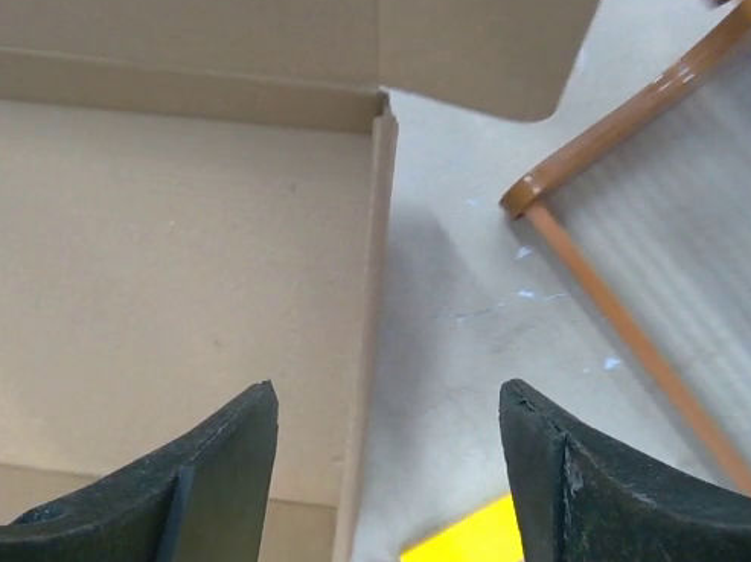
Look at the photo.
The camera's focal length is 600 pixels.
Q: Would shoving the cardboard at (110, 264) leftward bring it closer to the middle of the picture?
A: No.
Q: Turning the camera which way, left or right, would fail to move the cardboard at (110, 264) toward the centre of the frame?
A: Right.
